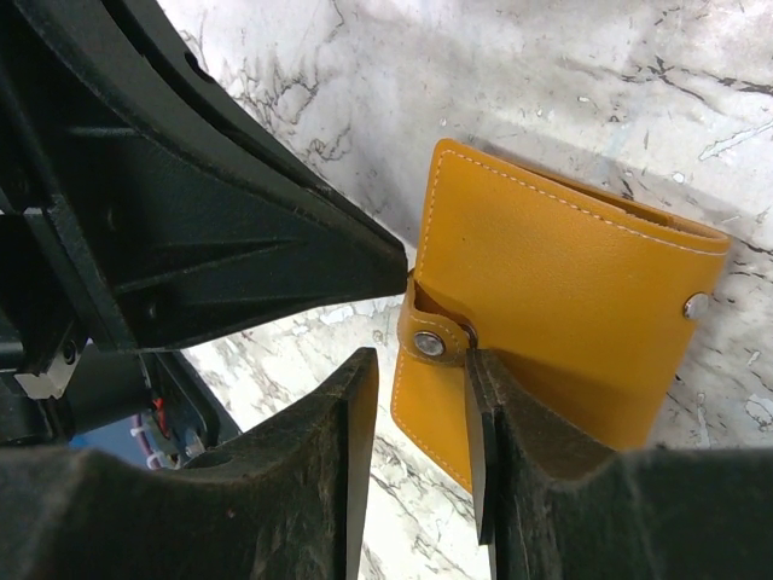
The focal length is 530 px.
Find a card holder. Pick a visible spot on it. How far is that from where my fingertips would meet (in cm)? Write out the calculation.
Where the fingertips would meet: at (423, 358), depth ≈ 14.9 cm
Card holder: at (558, 302), depth ≈ 12.8 cm
Forward = object depth - fingertip depth = 12.8 - 14.9 = -2.1 cm
Right of the fingertips ≈ 3.4 cm
Down from the fingertips ≈ -1.6 cm
Total distance = √(forward² + right² + down²) = √((-2.1)² + 3.4² + (-1.6)²) = 4.3 cm
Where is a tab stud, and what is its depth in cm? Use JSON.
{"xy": [428, 344], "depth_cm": 15.7}
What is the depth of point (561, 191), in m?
0.121
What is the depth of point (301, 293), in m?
0.155
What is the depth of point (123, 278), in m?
0.127
